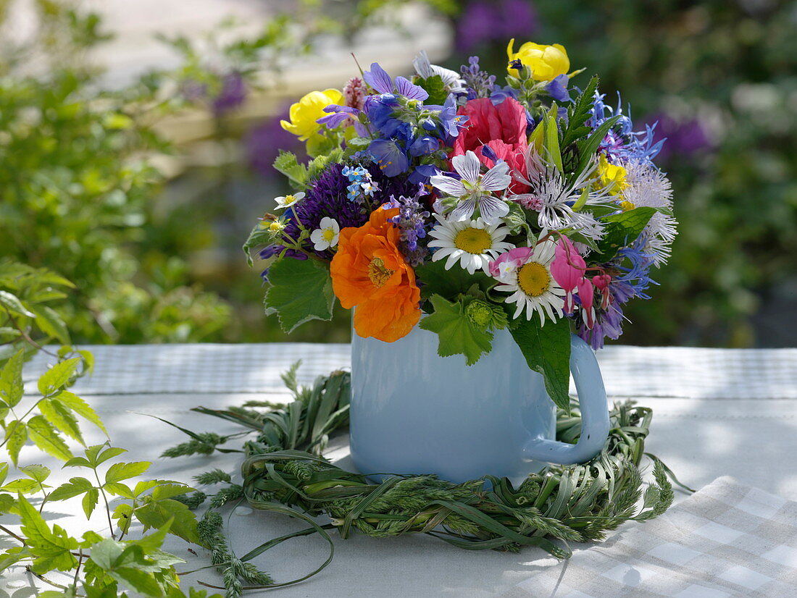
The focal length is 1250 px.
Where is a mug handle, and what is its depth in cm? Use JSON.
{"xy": [588, 413], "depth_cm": 55.7}
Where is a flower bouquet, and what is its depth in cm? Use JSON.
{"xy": [470, 208], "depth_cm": 52.3}
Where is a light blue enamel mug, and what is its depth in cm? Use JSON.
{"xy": [464, 410], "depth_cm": 57.0}
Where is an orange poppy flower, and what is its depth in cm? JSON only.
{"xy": [376, 279], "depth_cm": 53.5}
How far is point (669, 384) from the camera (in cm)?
75.0
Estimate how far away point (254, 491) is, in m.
0.584
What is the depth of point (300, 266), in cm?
56.5
